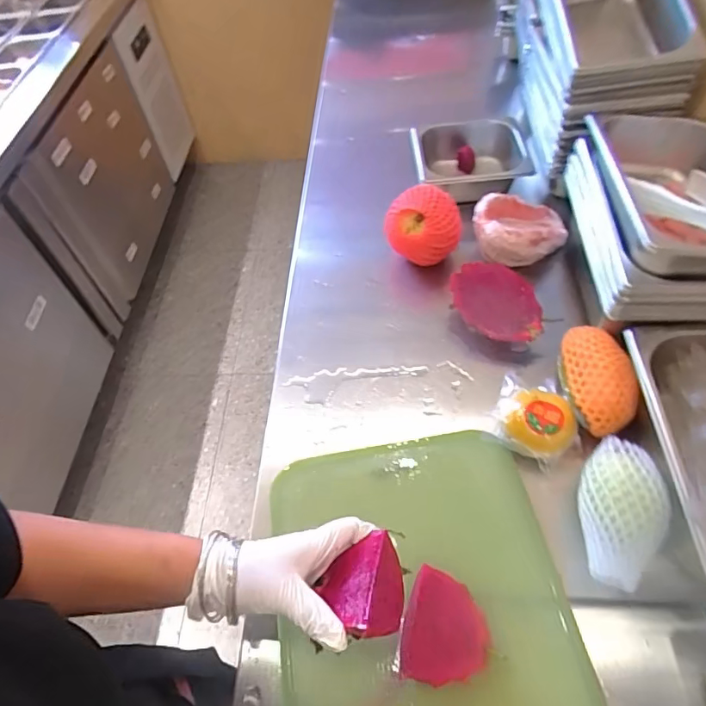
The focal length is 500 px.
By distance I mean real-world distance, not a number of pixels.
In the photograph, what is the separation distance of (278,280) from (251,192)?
16.54 inches

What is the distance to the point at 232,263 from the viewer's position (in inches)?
71.11

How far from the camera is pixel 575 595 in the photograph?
46.9cm

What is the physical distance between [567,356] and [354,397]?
9.77 inches

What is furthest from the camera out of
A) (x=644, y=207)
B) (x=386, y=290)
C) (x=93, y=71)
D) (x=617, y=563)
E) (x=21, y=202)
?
(x=93, y=71)

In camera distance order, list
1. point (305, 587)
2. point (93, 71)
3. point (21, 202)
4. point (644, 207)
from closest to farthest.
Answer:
1. point (305, 587)
2. point (644, 207)
3. point (21, 202)
4. point (93, 71)

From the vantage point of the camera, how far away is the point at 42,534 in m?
0.364

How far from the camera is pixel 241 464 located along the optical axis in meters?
1.428

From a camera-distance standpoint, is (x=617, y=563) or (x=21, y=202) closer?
(x=617, y=563)

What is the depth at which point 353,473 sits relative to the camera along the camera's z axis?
56.9cm

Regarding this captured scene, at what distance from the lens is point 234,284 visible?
1778 mm

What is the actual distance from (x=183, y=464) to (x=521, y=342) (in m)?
1.135

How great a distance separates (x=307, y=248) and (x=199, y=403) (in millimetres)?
900

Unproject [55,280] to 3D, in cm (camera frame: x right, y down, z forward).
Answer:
(-72.8, -17.8, 123.4)

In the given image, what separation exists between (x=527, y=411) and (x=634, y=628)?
0.209 meters

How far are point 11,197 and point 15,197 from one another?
0.051 ft

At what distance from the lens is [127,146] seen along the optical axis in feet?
4.886

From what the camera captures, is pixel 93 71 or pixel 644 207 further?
pixel 93 71

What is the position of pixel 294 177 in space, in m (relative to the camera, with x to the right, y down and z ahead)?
(-0.211, -0.627, 1.805)

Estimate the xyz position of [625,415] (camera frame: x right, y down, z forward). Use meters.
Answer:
(0.273, 0.063, 0.506)

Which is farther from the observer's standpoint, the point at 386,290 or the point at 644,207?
the point at 386,290

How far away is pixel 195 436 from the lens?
4.874 feet

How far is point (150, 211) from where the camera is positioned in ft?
5.420
